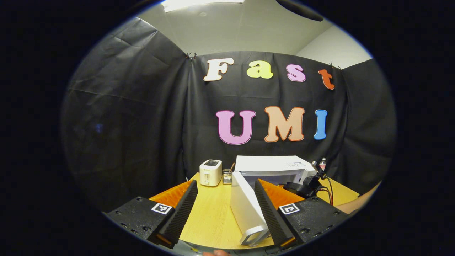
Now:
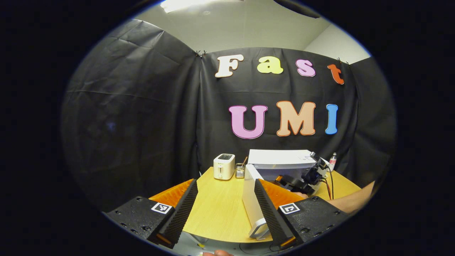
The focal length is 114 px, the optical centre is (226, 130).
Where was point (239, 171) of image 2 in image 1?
[226, 178]
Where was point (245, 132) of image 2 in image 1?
[232, 138]
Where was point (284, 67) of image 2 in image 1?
[274, 71]
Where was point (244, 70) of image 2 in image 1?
[233, 74]
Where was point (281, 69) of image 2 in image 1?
[271, 74]
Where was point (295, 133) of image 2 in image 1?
[283, 138]
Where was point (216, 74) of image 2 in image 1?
[204, 78]
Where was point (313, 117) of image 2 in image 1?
[301, 123]
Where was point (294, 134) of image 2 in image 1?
[282, 140]
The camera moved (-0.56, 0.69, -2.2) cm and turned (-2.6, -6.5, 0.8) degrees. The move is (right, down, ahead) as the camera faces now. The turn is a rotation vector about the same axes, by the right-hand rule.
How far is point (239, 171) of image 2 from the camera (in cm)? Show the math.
Same point in image 1: (226, 178)
Lens distortion: too large to triangulate
Depth: about 74.4 cm
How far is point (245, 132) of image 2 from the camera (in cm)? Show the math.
Same point in image 1: (232, 138)
Lens distortion: small
With the camera's turn undone = (232, 138) rotated by (2.6, 6.5, -0.8) degrees = (245, 133)
Shift in y = 133 - 132 = 1 px, too small to triangulate
Depth: about 88.4 cm
